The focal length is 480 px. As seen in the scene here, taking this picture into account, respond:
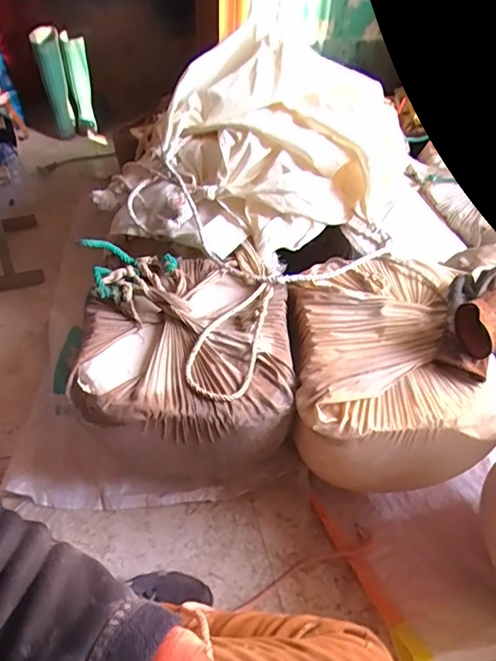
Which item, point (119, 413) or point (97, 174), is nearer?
point (119, 413)

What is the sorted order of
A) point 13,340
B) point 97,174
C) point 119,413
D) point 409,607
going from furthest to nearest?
point 97,174 > point 13,340 > point 409,607 > point 119,413

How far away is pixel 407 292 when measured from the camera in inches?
30.19

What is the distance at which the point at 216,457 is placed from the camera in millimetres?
667

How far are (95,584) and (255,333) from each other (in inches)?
18.27

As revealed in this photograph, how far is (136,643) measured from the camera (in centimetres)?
22.7

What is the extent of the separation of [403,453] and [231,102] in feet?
2.21

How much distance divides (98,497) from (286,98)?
2.597 ft

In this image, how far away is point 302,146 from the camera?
0.83 meters

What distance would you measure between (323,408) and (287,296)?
21.9 cm

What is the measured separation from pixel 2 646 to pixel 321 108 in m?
0.90

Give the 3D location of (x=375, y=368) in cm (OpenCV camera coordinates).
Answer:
(17.8, 5.4, 66.6)

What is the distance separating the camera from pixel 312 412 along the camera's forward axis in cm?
62.1

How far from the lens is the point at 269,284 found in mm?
752

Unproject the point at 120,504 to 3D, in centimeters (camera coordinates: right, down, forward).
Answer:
(-21.4, 29.3, 79.8)

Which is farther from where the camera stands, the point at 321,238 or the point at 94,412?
the point at 321,238

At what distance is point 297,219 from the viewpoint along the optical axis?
2.807 ft

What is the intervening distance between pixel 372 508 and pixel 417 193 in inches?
27.19

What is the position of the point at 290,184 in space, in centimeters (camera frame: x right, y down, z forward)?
(7.4, -25.7, 83.6)

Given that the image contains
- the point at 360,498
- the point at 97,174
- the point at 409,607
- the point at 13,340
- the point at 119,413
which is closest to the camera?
the point at 119,413

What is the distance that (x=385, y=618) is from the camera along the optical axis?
704mm

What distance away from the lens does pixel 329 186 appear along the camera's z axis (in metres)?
0.85

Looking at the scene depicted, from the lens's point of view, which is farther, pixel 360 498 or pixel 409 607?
pixel 360 498
